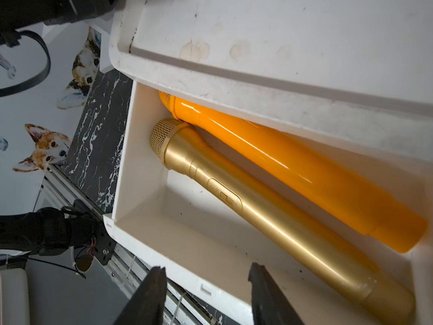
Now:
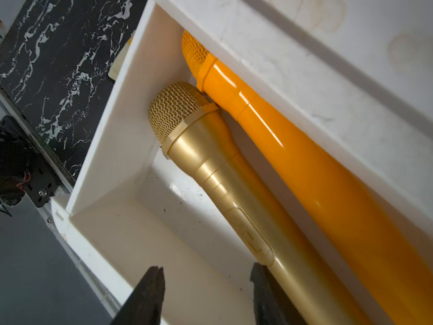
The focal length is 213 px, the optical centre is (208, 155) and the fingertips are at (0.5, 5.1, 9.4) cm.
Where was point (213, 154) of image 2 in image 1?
[189, 151]
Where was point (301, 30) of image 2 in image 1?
[194, 63]
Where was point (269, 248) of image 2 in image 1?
[236, 197]
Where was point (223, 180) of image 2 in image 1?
[198, 164]
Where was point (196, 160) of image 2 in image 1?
[181, 160]
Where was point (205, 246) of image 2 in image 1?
[212, 228]
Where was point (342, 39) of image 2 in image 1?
[210, 59]
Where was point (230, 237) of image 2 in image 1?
[228, 215]
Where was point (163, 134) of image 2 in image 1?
[158, 150]
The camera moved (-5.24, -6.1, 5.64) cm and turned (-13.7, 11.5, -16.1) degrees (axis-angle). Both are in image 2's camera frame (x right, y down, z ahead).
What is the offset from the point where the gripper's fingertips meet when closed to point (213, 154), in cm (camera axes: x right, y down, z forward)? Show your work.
Match in image 1: (189, 151)
Lens distortion: small
Corrected for the turn = (189, 151) rotated by (13.7, -11.5, 16.1) degrees = (153, 86)
Disparity in y = 86 − 154 = -68 px
Pixels from centre = 86 − 155 = -69 px
Depth = (focal length × move down − pixels from centre × move ahead) ÷ disparity = (213 × (-6.1) − (-69) × 5.64) ÷ (-68) = (-1299.3 − (-389.16)) ÷ (-68) = -910.14 ÷ (-68) = 13.4 cm
Right of the camera = (x − centre x) × depth ÷ focal length = (213 − 208) × 13.4 ÷ 213 = 0.3 cm
Down from the camera = (y − centre y) × depth ÷ focal length = (154 − 155) × 13.4 ÷ 213 = -0.1 cm
Offset = (right, down, depth) − fingertips = (0.3, -0.1, 13.4) − (0.5, 5.1, 9.4) = (-0.2, -5.2, 4.0) cm
Between the fingers? no
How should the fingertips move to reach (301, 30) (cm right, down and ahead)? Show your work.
Match in image 1: (194, 63)
Lens distortion: small
Corrected for the turn = (194, 63) rotated by (13.7, -11.5, 16.1) degrees = (184, -15)
Disparity in x = 184 − 301 = -117 px
Pixels from centre = 184 − 208 = -24 px
Depth = (focal length × move right − pixels from centre × move ahead) ÷ disparity = (213 × (-5.24) − (-24) × 5.64) ÷ (-117) = (-1116.12 − (-135.36)) ÷ (-117) = -980.76 ÷ (-117) = 8.4 cm
Right of the camera ≈ 3.7 cm
Down from the camera ≈ -4.6 cm
Offset = (right, down, depth) − fingertips = (3.7, -4.6, 8.4) − (0.5, 5.1, 9.4) = (3.2, -9.7, -1.0) cm
Between the fingers? no
